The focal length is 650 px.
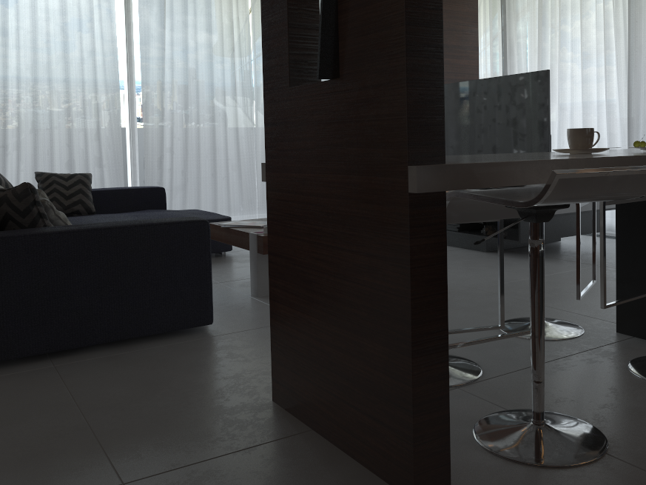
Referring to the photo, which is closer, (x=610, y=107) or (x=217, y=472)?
(x=217, y=472)

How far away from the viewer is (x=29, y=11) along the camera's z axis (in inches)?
212

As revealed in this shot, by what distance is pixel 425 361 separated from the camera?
151 cm

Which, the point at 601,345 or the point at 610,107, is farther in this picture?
the point at 610,107

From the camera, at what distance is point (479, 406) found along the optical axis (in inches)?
80.6

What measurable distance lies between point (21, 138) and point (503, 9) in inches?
183

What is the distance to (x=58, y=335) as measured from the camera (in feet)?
8.65

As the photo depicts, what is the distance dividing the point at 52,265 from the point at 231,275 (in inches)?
67.6

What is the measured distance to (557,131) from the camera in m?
5.89

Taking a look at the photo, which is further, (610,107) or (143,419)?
(610,107)

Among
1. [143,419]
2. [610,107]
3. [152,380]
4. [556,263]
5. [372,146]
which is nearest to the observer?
[372,146]

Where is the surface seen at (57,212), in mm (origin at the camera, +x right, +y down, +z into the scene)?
(-1179, -134, 2940)

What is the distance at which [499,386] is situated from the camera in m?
2.21

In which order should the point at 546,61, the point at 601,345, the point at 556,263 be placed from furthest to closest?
the point at 546,61
the point at 556,263
the point at 601,345

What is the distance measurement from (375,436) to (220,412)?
0.62 m

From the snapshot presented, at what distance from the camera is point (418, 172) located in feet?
4.60

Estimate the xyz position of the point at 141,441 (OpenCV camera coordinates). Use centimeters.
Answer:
(-50, 55, 190)

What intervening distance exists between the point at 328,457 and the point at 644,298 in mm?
1569

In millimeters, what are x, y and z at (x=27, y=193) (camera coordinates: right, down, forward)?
(-1177, -196, 2629)

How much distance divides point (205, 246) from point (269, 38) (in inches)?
47.4

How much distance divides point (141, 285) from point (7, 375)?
1.90ft

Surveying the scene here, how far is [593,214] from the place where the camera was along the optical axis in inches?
111

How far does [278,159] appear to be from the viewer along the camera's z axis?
1.96 metres
